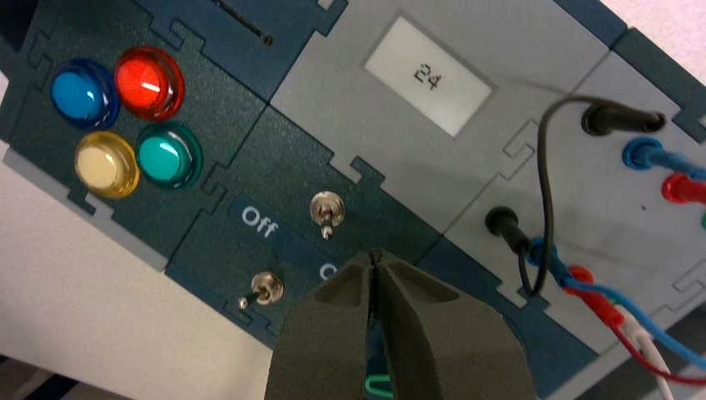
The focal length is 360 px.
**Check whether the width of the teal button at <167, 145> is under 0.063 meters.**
yes

